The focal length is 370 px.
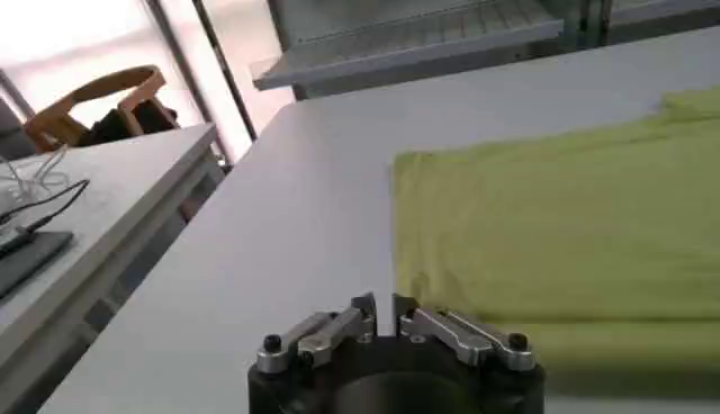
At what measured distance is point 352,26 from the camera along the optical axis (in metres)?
1.17
